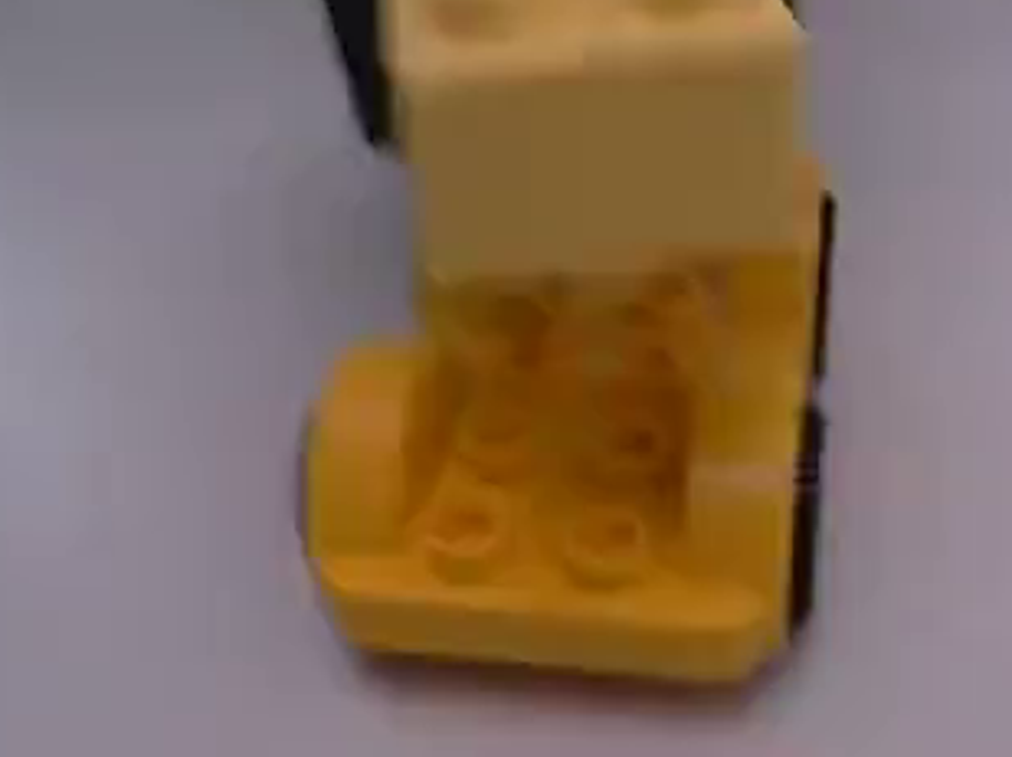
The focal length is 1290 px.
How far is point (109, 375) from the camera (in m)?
0.21
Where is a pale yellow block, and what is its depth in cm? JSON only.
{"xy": [594, 63], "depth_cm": 9.6}
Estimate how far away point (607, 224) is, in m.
0.10
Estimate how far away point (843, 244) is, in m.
0.22
